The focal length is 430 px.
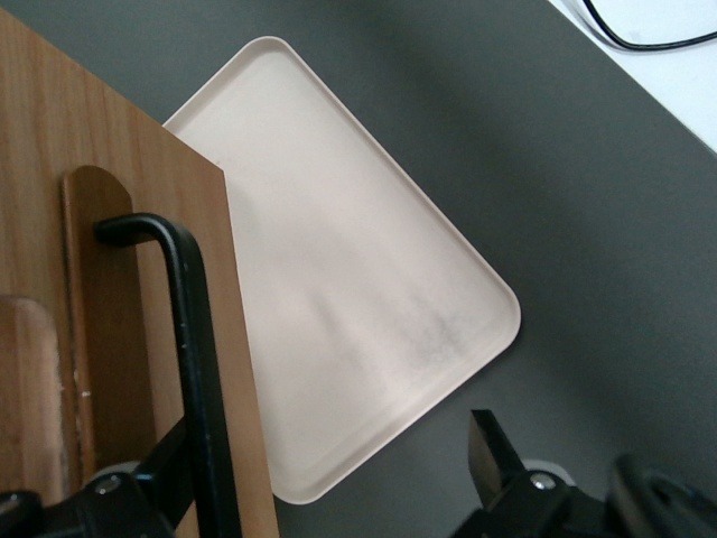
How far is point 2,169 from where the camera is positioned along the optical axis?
12.5cm

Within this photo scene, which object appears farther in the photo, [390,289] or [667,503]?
[390,289]

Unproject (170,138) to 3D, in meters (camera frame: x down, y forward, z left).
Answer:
(-0.064, 0.209, 0.094)

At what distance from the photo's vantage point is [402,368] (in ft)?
1.240

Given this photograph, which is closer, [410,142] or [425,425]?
[425,425]

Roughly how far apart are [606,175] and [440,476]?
289mm

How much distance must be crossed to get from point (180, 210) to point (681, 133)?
385 mm

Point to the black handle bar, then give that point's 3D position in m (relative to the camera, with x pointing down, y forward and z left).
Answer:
[192,336], at (0.020, 0.125, 0.050)

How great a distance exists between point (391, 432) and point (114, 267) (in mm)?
288

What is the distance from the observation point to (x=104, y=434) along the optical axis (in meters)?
0.130

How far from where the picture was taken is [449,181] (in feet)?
1.269

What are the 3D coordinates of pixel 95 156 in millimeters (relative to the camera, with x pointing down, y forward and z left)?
(-42, 159, 99)

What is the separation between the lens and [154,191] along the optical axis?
18.6 centimetres

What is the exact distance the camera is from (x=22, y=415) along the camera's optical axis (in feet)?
0.393

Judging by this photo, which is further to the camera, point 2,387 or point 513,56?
point 513,56

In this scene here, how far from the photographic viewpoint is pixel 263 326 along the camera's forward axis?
1.341 ft

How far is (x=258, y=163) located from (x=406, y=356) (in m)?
0.237

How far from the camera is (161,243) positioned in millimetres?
135
